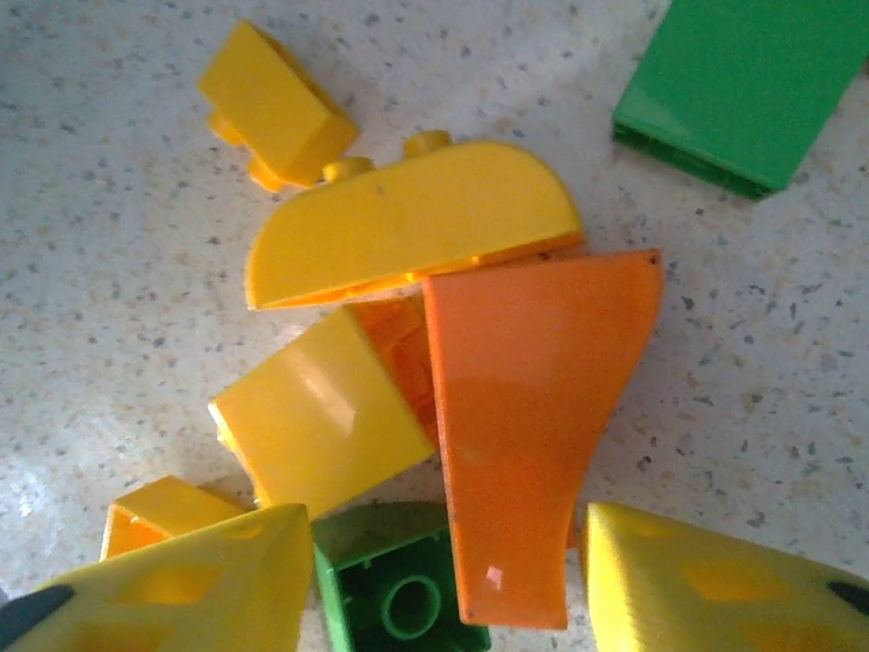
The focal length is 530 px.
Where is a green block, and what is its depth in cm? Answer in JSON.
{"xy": [737, 84], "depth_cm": 8.8}
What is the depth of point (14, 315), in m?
0.167
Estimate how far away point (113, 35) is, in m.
0.144
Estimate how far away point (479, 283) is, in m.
0.088
